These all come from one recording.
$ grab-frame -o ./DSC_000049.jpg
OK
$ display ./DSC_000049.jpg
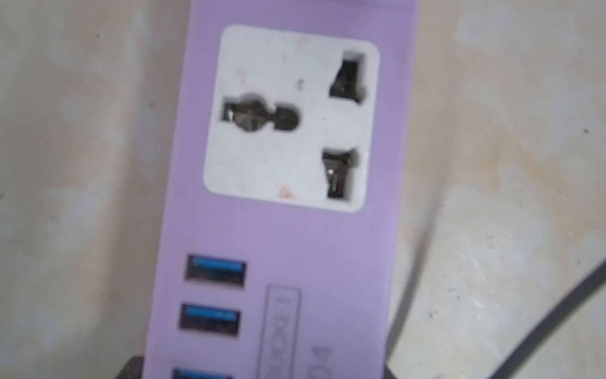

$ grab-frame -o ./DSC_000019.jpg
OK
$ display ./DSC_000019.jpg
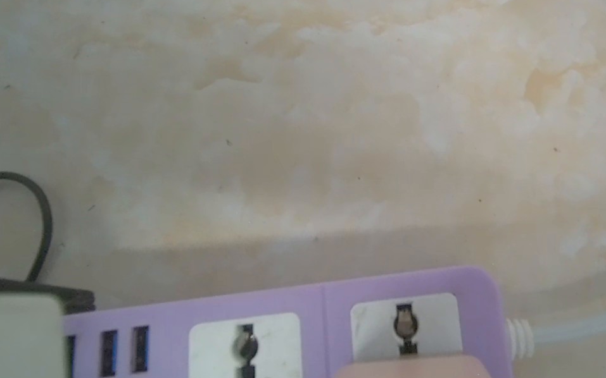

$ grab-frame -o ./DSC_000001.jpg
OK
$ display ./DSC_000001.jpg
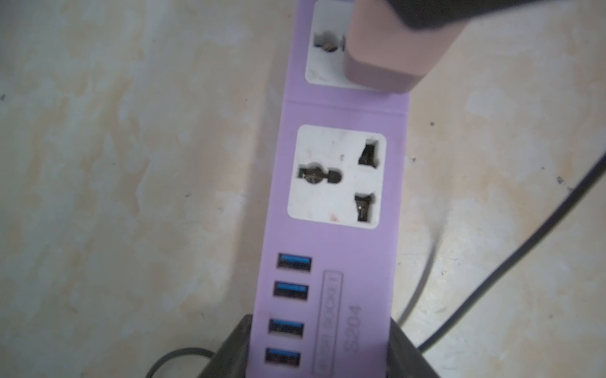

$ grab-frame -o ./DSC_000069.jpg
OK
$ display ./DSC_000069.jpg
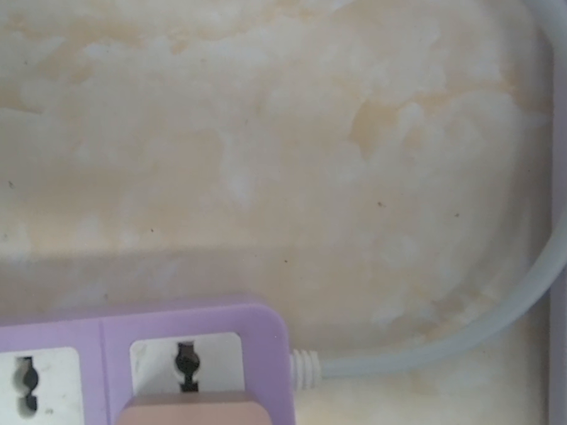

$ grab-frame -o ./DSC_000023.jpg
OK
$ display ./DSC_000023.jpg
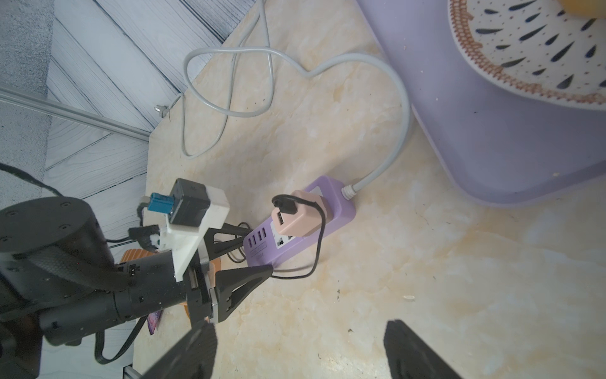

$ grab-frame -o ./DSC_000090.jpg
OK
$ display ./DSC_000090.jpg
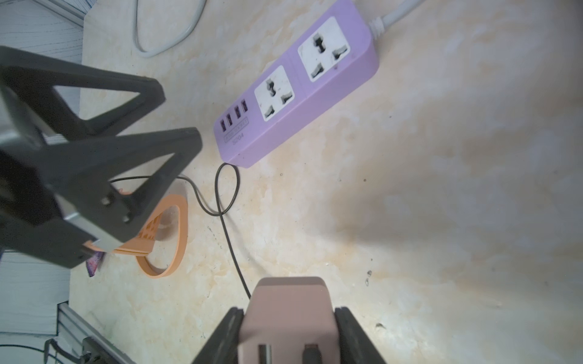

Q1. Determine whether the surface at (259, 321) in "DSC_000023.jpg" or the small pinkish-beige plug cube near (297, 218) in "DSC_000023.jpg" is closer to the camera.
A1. the small pinkish-beige plug cube near (297, 218) in "DSC_000023.jpg"

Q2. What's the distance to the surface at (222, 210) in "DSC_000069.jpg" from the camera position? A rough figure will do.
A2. about 15cm

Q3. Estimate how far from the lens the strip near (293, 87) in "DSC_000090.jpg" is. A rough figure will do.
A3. about 16cm

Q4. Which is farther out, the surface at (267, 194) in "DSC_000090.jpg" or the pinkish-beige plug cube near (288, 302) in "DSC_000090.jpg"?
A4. the surface at (267, 194) in "DSC_000090.jpg"

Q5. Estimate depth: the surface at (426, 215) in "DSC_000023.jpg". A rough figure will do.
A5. about 18cm

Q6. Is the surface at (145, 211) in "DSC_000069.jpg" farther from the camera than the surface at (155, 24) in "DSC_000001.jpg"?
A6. yep

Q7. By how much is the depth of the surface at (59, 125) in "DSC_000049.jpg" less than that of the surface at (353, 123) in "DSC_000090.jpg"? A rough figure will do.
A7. 7cm

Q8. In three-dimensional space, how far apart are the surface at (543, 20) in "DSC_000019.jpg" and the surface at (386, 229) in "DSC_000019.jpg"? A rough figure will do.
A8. about 11cm

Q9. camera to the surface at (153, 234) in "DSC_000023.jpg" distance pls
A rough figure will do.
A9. about 20cm

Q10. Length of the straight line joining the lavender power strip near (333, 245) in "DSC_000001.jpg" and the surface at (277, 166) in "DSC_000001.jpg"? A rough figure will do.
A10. about 3cm

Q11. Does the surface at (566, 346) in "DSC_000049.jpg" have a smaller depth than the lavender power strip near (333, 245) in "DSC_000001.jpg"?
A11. nope

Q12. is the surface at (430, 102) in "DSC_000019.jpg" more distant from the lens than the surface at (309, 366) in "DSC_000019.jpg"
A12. yep

